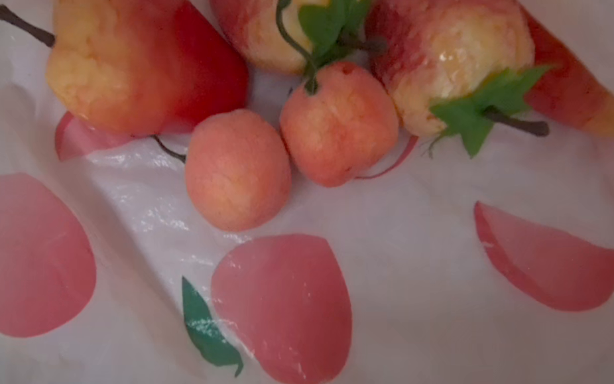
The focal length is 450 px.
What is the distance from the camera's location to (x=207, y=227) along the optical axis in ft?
0.57

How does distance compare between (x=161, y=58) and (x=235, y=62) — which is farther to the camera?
(x=235, y=62)

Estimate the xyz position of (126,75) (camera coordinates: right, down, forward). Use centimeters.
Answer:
(-5.9, -3.5, 14.2)

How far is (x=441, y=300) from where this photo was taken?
0.580ft

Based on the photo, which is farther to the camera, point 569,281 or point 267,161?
point 569,281

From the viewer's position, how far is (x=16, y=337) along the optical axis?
150mm

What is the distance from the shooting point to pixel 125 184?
6.82 inches

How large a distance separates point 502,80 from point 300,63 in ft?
0.24

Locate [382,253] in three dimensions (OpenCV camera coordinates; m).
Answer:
(0.029, 0.023, 0.179)

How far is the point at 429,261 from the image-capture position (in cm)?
18.1

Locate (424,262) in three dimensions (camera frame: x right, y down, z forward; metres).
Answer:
(0.045, 0.027, 0.180)

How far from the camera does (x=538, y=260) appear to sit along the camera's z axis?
0.613 ft

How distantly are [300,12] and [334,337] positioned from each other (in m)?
0.11

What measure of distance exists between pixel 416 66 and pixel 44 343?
16.8 centimetres

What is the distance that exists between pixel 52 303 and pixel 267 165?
9.5 cm

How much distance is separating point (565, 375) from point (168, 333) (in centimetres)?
14.8

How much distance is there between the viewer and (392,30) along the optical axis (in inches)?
7.10

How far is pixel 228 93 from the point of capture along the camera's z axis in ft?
0.57

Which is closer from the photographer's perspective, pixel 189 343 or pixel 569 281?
pixel 189 343

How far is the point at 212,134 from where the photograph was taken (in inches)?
6.08
